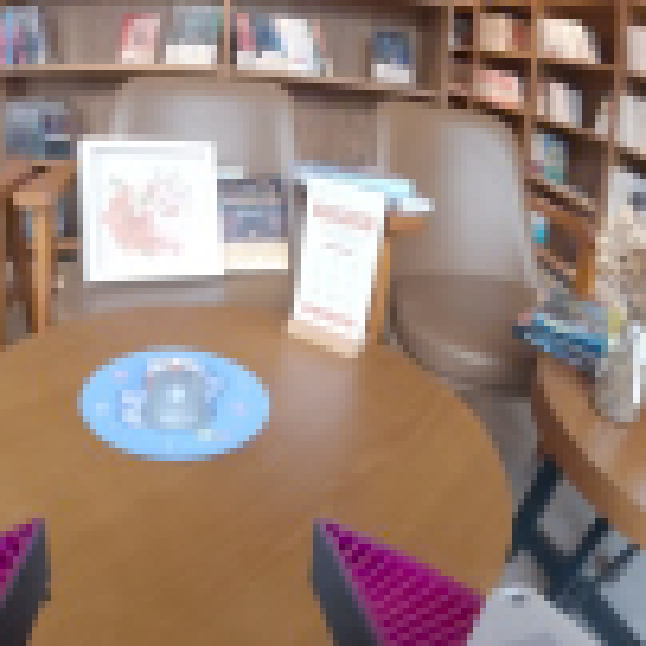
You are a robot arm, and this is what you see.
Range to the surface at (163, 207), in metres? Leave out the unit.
1.089
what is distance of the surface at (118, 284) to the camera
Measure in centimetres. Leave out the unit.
102.9
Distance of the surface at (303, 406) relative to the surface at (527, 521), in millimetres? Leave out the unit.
683
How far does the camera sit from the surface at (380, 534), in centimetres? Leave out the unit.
46.8
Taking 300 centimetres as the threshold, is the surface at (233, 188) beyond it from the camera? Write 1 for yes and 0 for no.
0
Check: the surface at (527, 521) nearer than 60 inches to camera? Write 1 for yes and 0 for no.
1
